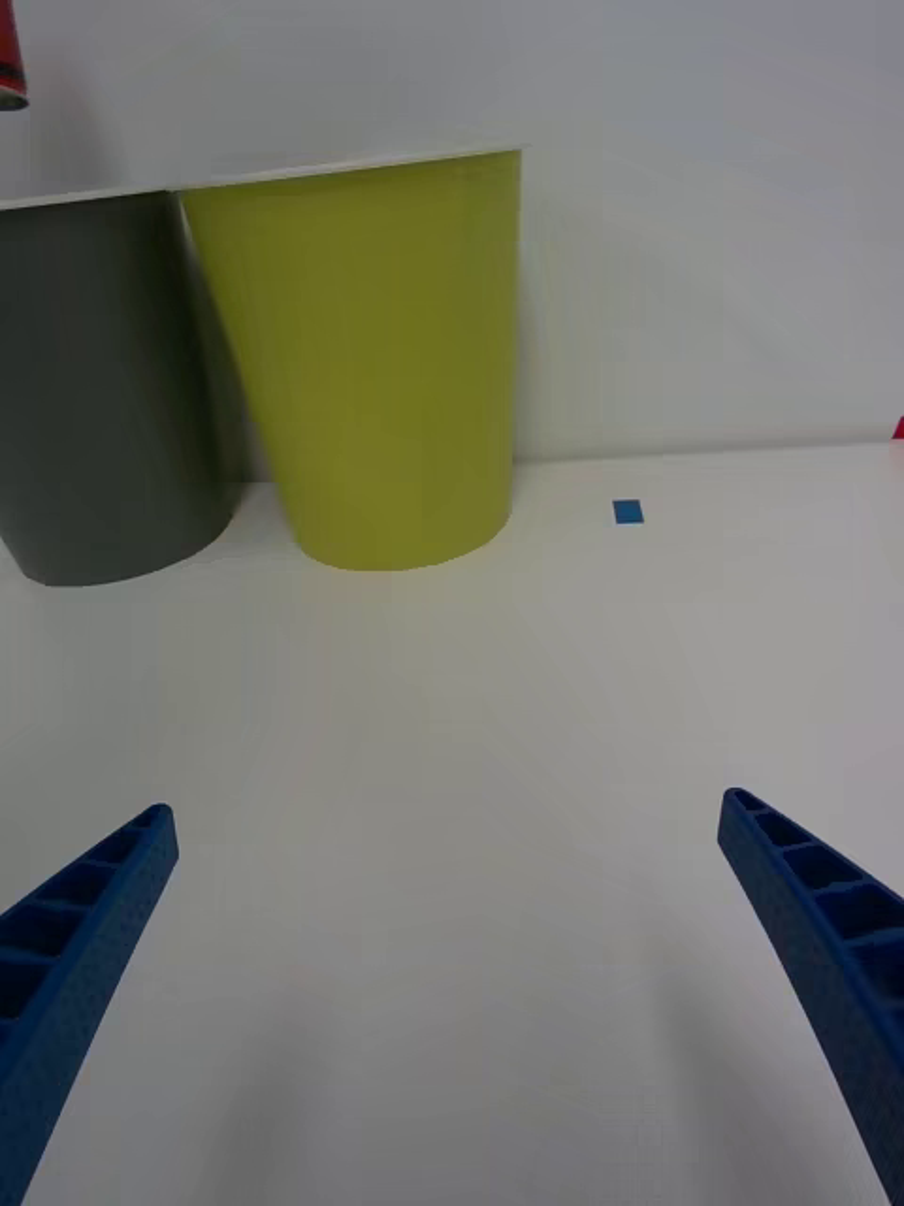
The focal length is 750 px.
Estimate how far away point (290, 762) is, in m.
0.349
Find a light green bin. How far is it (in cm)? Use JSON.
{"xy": [368, 358], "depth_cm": 40.8}
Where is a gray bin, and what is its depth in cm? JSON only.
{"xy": [93, 379], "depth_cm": 45.6}
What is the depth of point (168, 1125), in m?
0.225
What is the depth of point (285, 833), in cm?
31.2
